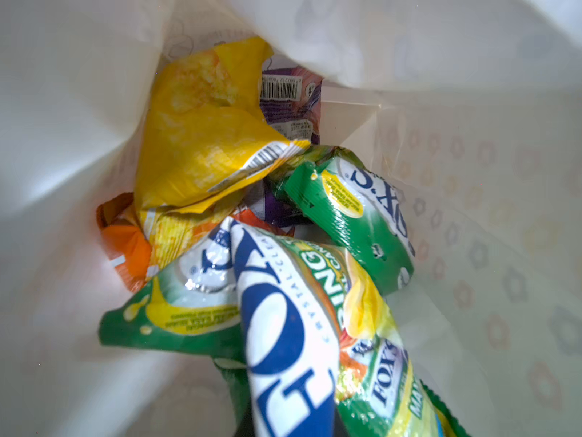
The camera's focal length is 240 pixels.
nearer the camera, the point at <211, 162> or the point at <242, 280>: point at <242, 280>
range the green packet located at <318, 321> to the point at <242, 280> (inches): 0.9
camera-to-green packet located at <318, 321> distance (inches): 2.6
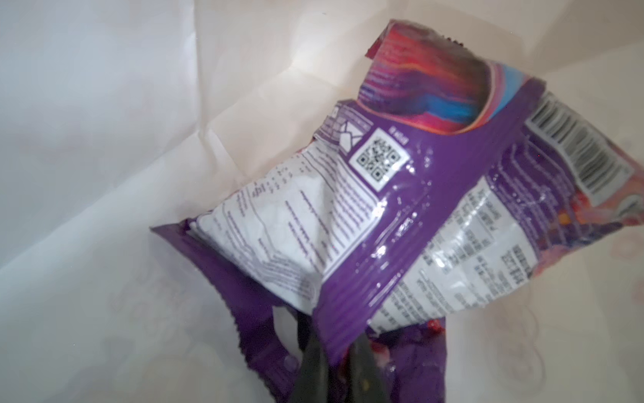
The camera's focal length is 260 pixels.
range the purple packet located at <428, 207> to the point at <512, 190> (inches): 1.0
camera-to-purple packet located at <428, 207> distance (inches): 3.1
